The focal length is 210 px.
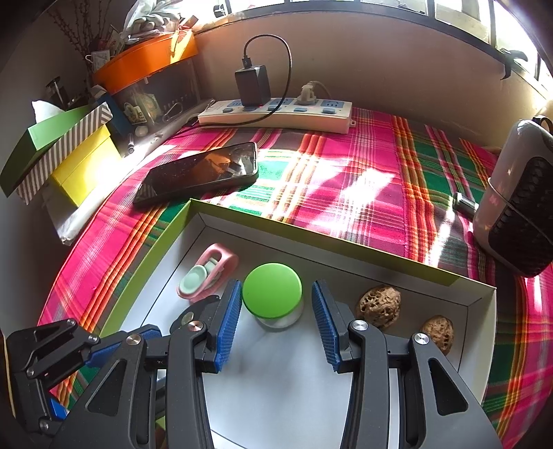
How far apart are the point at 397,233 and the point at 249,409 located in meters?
0.17

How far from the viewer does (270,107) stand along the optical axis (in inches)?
11.04

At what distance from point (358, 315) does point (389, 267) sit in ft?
0.12

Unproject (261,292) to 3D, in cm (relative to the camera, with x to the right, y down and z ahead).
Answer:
(-0.8, 3.3, 11.3)

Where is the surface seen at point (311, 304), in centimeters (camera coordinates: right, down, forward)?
(2.4, 4.8, 13.4)

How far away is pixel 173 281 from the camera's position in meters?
0.16

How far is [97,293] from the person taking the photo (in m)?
0.16

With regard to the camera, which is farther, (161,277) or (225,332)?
(161,277)

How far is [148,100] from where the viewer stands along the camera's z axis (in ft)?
1.09

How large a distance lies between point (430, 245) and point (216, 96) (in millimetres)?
566

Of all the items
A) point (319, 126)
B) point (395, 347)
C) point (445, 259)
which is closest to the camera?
point (395, 347)

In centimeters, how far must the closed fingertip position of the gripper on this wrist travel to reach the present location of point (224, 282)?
4.4

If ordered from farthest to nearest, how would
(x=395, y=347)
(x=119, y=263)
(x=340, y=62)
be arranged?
(x=340, y=62) → (x=119, y=263) → (x=395, y=347)

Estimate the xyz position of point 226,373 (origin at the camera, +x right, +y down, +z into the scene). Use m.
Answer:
(-0.031, 0.092, 0.113)

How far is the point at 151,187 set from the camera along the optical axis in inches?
8.96

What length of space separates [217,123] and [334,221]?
0.27 m

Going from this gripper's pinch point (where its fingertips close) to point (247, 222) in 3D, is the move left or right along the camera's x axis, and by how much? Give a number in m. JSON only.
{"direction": "left", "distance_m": 0.020}

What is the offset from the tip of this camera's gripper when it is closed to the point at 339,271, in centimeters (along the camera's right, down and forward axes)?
(4.5, -0.8, 1.5)

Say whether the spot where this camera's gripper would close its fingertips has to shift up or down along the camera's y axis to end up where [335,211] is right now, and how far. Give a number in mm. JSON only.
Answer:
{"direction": "up", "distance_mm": 54}

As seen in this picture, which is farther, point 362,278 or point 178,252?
point 178,252

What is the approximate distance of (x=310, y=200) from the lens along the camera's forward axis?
19.0 cm

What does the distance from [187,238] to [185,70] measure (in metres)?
0.46

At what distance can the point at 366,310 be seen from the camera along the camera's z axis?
104 mm

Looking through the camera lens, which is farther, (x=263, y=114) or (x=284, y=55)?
(x=284, y=55)

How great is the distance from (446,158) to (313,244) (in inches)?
10.11

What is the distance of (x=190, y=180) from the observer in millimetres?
220

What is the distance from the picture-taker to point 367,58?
26.6cm
